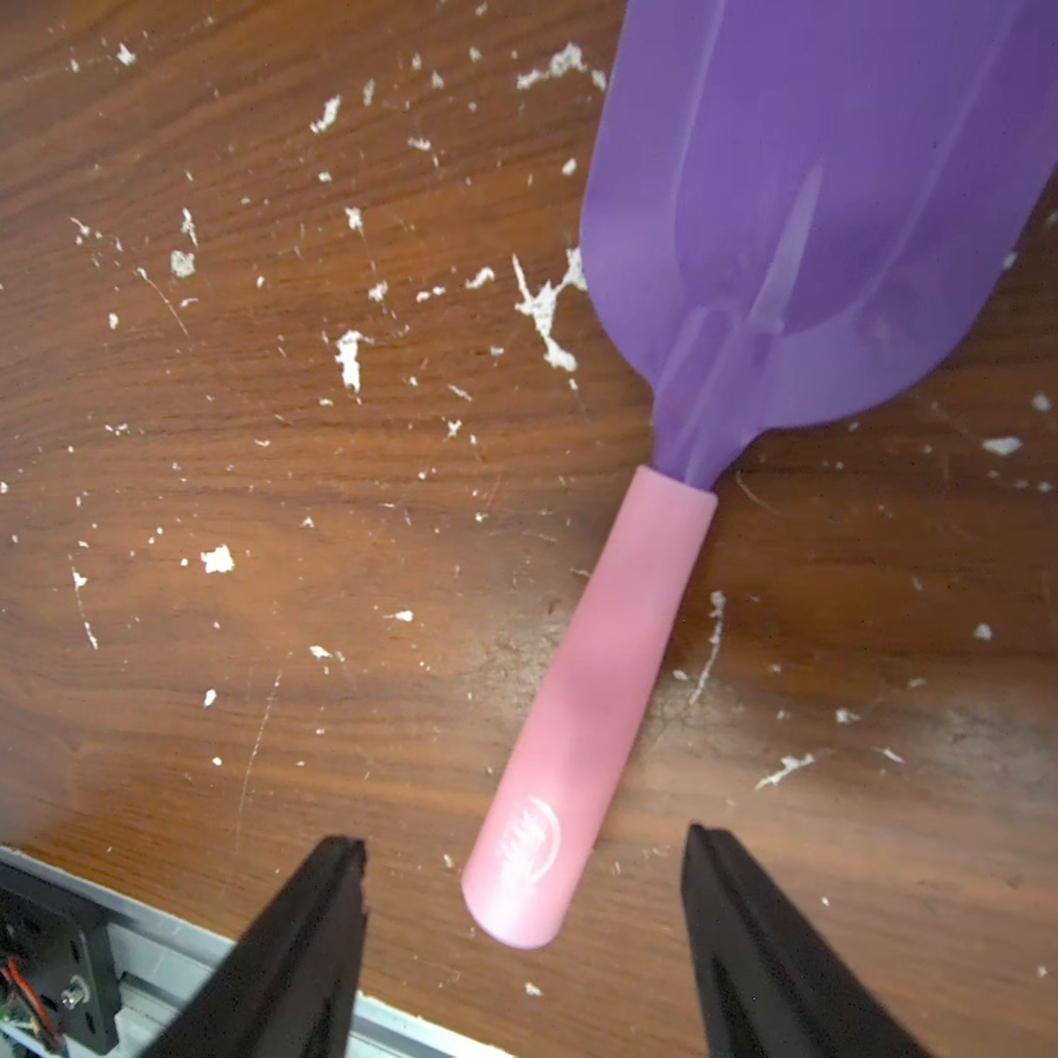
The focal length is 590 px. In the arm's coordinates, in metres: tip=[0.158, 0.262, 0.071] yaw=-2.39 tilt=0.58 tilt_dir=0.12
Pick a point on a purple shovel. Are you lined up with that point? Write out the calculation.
Purple shovel: at (826, 148)
Spot straight below the gripper: (601, 768)
Gap right in the image ~ 0.034 m
Gap up in the image ~ 0.112 m
Image right, in the arm's axes = (cos(yaw), sin(yaw)) = (cos(-2.39), sin(-2.39)) = (-0.731, -0.683)
Image up, in the arm's axes = (-sin(yaw), cos(yaw)) = (0.683, -0.731)
Move = gap right * image right + gap up * image up = 0.034 * (-0.731, -0.683) + 0.112 * (0.683, -0.731) = (0.052, -0.105) m
Target = tip + move = (0.158, 0.262) + (0.052, -0.105) = (0.210, 0.157) m
Length of the move = sqrt(0.052**2 + (-0.105)**2) = 0.117 m
Lined up (within 0.02 m)? 0.117 >= 0.02, so no
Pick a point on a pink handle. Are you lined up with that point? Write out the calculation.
Pink handle: at (562, 777)
Spot straight below the gripper: (601, 768)
Gap right in the image ~ -0.008 m
Gap up in the image ~ -0.003 m
Image right, in the arm's axes = (cos(yaw), sin(yaw)) = (cos(-2.39), sin(-2.39)) = (-0.731, -0.683)
Image up, in the arm's axes = (-sin(yaw), cos(yaw)) = (0.683, -0.731)
Move = gap right * image right + gap up * image up = -0.008 * (-0.731, -0.683) + (-0.003) * (0.683, -0.731) = (0.004, 0.008) m
Target = tip + move = (0.158, 0.262) + (0.004, 0.008) = (0.162, 0.270) m
Length of the move = sqrt(0.004**2 + 0.008**2) = 0.009 m
Lined up (within 0.02 m)? 0.009 < 0.02, so yes
